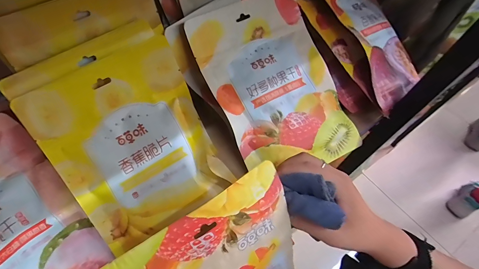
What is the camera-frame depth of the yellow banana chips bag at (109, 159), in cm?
31.1
